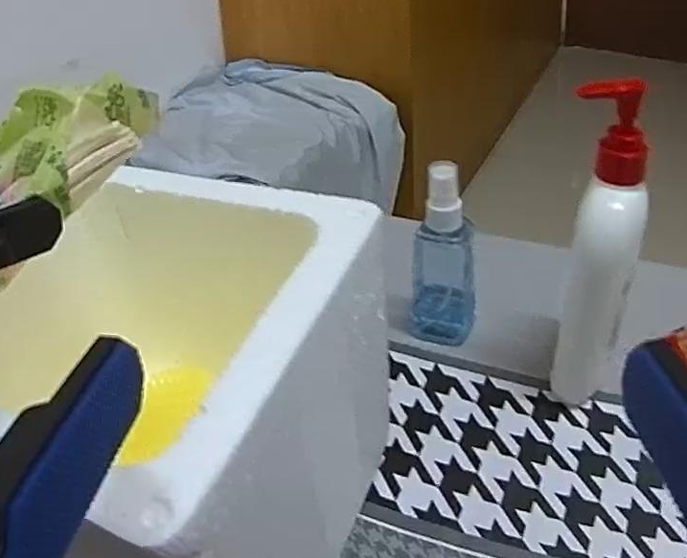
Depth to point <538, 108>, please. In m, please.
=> ~2.593 m
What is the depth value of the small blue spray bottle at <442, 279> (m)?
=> ~0.381 m
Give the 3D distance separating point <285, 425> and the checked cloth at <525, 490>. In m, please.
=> ~0.183 m
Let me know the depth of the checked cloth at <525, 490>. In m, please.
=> ~0.304 m
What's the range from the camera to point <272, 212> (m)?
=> ~0.258 m
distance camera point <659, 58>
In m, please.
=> ~3.124 m
